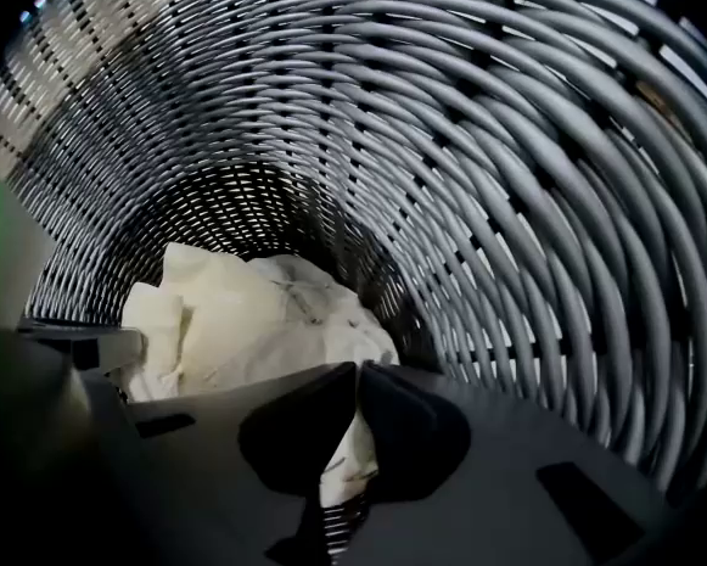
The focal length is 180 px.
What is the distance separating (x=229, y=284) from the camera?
0.194m

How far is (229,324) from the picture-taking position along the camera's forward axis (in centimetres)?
17.6

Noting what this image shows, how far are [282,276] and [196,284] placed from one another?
105 mm

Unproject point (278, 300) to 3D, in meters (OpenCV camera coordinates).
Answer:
(-0.086, 0.020, 0.202)

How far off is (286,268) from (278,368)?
11.7 centimetres

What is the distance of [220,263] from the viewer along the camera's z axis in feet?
0.654

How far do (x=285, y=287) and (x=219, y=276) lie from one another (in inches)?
3.24

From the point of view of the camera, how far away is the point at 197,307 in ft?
0.565

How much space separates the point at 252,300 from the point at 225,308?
3.2 cm

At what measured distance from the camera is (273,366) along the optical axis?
158 mm

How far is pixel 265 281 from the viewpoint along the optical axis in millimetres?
206

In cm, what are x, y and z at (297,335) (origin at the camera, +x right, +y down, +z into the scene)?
(-5.8, 5.5, 18.5)

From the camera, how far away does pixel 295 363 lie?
0.163 meters

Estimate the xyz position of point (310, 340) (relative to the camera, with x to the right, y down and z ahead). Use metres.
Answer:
(-0.043, 0.058, 0.180)

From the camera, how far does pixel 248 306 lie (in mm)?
190

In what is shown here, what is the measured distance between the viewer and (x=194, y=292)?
176 mm
